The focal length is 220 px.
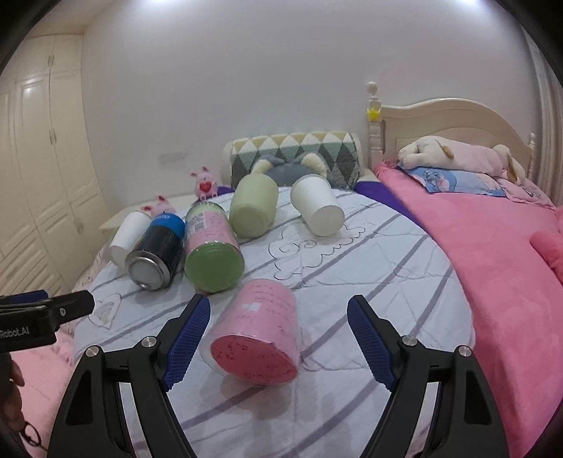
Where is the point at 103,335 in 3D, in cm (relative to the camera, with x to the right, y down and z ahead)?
(-20.3, 10.9, 17.4)

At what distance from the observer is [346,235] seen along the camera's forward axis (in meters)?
0.302

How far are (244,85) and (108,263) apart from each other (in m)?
1.166

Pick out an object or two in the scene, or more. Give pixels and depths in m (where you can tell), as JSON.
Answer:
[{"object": "round striped cushion", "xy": [387, 268], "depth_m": 0.229}, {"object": "pink bed", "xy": [493, 247]}, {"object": "pink cup", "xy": [259, 333], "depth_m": 0.116}]

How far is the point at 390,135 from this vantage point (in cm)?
100.9

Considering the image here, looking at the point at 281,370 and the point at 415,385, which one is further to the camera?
the point at 281,370

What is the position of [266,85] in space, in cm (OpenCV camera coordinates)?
(-6.3, -87.4, 99.1)

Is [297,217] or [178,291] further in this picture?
[297,217]

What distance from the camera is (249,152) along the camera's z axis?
3.480ft

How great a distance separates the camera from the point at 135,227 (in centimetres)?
29.7

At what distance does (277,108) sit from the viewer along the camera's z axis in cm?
106.3

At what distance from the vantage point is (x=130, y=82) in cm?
98.2

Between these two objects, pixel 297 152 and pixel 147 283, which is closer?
pixel 147 283

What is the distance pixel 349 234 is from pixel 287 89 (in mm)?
1081

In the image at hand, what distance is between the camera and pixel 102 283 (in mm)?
257

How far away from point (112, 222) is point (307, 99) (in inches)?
61.93

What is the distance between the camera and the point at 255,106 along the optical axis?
3.508 feet

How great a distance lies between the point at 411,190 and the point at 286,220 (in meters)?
0.732
